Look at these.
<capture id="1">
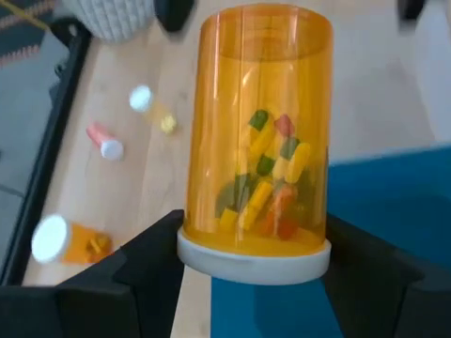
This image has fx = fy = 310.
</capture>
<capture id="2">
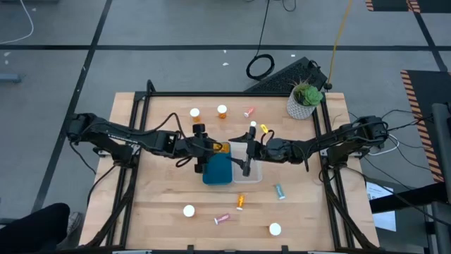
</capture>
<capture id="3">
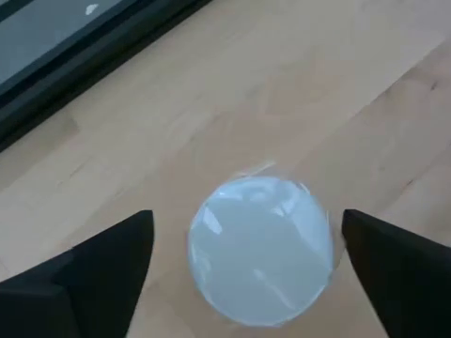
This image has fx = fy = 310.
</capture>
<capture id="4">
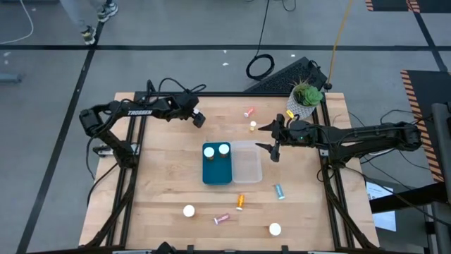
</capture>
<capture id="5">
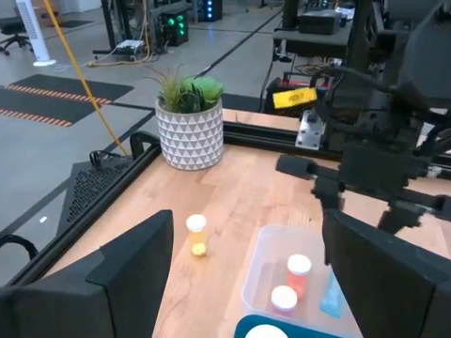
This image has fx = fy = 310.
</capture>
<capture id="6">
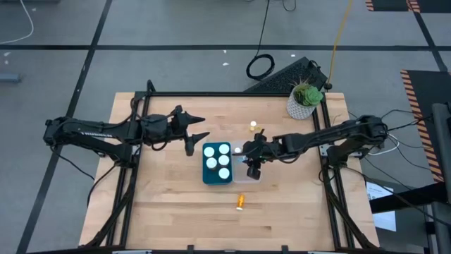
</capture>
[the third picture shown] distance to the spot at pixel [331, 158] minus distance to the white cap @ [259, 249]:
7.4 centimeters
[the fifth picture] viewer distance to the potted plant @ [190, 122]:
55.0 centimeters
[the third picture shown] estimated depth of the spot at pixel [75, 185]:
16.6 centimeters
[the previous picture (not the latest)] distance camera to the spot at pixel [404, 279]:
6.6 centimeters
